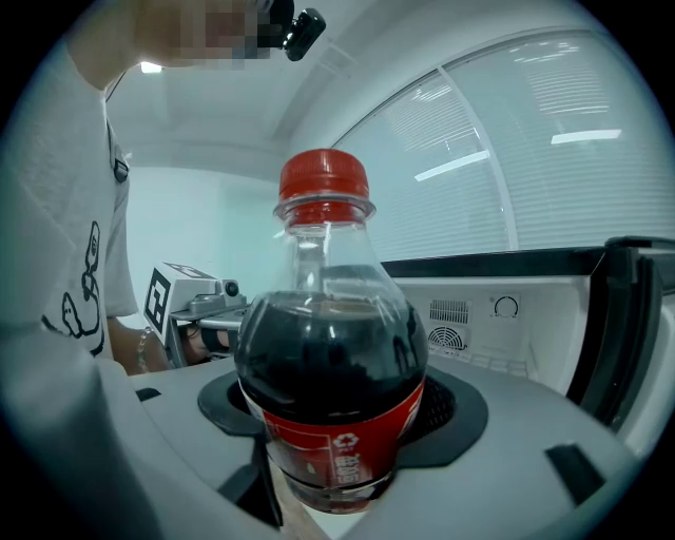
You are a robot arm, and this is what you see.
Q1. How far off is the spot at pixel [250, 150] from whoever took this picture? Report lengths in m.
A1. 1.7

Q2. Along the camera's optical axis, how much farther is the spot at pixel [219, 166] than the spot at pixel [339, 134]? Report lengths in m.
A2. 0.4

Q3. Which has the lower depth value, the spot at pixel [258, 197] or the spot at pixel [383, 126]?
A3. spot at pixel [383, 126]

